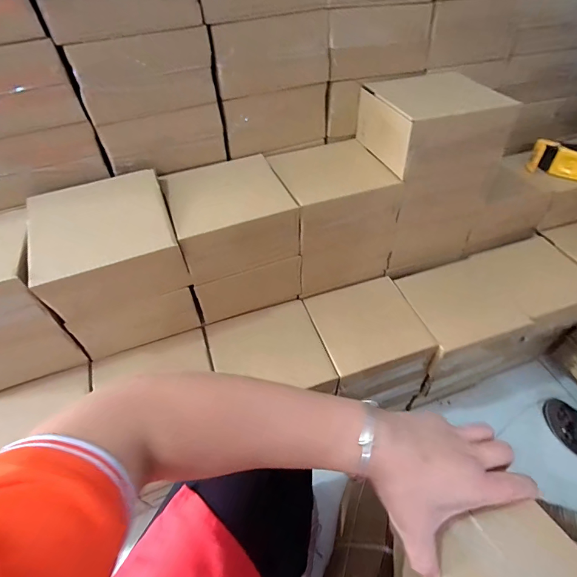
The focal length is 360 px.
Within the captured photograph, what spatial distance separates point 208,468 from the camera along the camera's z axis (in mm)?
268

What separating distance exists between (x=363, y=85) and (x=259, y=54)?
0.20m

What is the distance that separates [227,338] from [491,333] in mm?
494

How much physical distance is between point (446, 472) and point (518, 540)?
8.4 cm

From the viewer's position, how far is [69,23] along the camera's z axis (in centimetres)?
46.3

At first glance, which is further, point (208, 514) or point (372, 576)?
point (372, 576)

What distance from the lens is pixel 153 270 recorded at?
536 mm

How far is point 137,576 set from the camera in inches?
14.12

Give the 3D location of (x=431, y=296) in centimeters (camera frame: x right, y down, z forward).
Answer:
(29.8, 1.7, 73.8)

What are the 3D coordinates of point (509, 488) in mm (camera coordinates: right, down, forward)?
(184, 166, 298)

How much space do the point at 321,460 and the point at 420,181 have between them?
52.0 cm

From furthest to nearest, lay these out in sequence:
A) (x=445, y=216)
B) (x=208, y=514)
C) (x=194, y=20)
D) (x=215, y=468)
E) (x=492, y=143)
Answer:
(x=445, y=216), (x=492, y=143), (x=194, y=20), (x=208, y=514), (x=215, y=468)

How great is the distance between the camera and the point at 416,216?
27.02 inches

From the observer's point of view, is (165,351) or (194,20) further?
(165,351)

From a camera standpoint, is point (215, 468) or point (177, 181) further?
point (177, 181)

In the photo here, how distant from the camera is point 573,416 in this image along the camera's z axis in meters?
0.83

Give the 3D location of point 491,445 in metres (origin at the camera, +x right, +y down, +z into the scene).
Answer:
(0.184, 0.142, 0.323)

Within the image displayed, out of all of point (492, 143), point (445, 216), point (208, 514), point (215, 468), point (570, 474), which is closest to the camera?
point (215, 468)

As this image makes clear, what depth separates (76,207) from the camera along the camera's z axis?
0.56 meters

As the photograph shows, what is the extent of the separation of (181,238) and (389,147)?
0.39 metres

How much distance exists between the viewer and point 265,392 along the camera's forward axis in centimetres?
28.7

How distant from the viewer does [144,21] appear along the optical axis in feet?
1.61

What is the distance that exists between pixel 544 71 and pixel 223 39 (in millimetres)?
707
